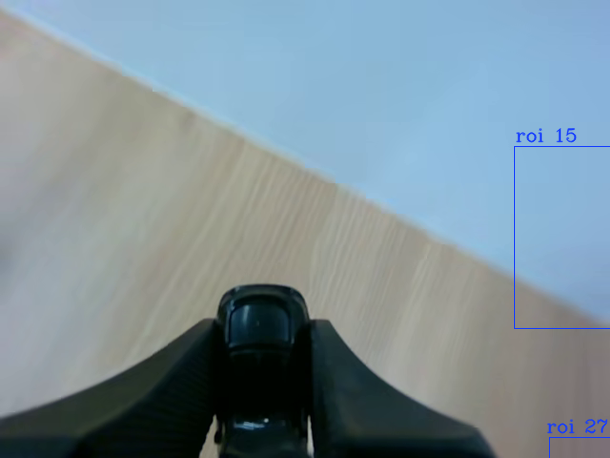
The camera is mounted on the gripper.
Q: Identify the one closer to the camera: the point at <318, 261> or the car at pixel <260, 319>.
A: the car at pixel <260, 319>
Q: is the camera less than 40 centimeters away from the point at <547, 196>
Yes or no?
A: yes
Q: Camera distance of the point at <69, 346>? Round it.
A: 23 centimeters
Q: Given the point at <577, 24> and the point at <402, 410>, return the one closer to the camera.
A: the point at <402, 410>
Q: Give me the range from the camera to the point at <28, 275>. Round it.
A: 24 centimeters
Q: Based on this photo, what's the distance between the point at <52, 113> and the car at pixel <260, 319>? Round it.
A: 27 centimeters
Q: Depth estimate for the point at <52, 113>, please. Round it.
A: 27 centimeters
